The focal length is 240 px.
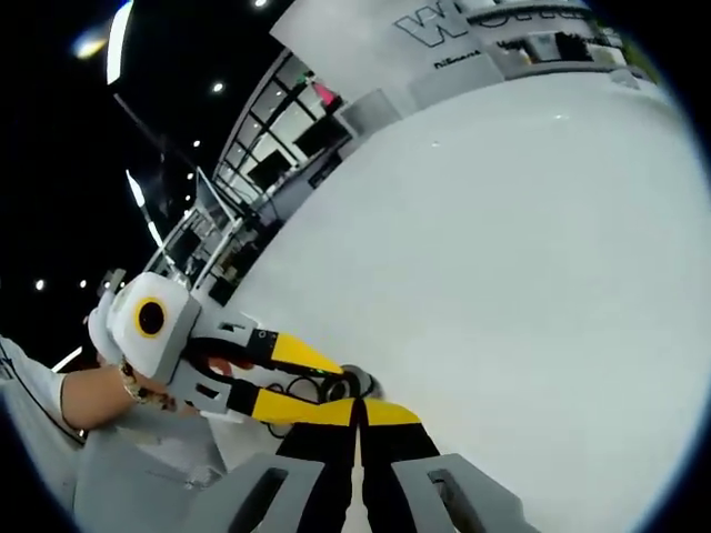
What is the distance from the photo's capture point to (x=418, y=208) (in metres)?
0.259

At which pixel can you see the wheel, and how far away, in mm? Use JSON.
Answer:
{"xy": [356, 384], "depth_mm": 132}

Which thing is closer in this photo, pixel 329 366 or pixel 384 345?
pixel 329 366

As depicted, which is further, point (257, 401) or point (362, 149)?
point (362, 149)

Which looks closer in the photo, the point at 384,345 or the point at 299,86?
the point at 384,345

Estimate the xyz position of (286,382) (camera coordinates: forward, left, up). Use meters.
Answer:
(0.203, 0.069, -0.095)

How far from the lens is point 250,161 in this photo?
3.830m

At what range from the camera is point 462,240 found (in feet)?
0.594

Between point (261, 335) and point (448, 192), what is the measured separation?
23.9 cm

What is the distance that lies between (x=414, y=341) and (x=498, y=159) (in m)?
0.244

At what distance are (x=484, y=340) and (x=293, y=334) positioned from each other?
196 mm

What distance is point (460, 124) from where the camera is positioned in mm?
383

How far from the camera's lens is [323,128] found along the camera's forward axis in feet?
8.477

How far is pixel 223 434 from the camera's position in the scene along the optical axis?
0.208m

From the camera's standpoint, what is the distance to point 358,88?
1.694m

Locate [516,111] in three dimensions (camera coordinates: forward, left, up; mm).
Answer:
(282, -303, 331)

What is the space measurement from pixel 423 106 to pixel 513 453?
1275 mm

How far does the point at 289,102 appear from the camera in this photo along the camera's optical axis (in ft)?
8.733
